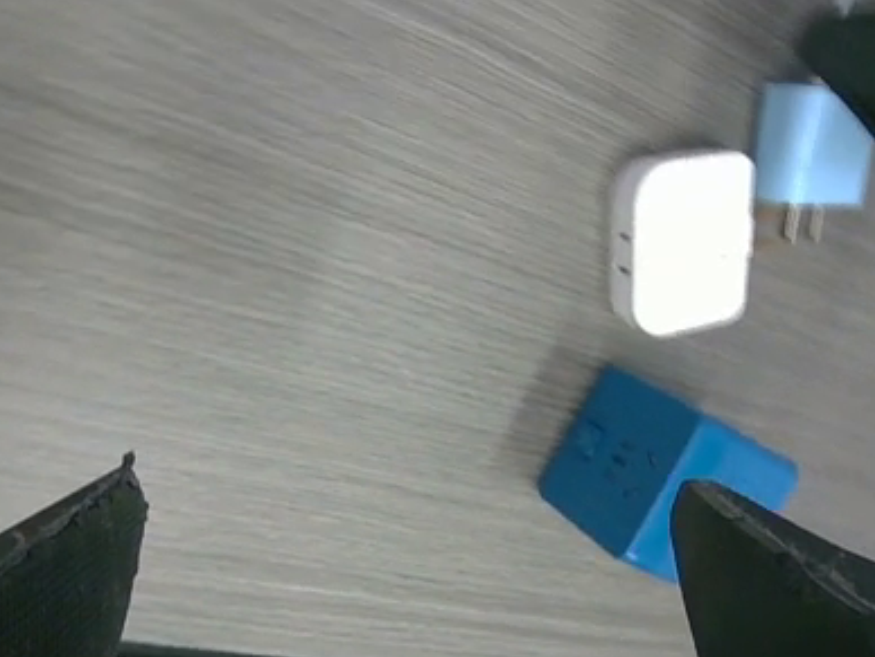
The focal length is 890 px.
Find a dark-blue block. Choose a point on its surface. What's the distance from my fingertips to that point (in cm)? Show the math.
Where the fingertips would meet: pixel (415, 497), depth ≈ 14.9 cm
Dark-blue block: pixel (637, 441), depth ≈ 31.6 cm
Forward = object depth - fingertip depth = 31.6 - 14.9 = 16.7 cm
Right of the fingertips ≈ 7.5 cm
Down from the fingertips ≈ 0.0 cm
Distance = √(forward² + right² + down²) = √(16.7² + 7.5² + 0.0²) = 18.3 cm
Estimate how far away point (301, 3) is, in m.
0.258
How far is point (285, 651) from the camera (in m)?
0.328
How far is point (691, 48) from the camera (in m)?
0.318
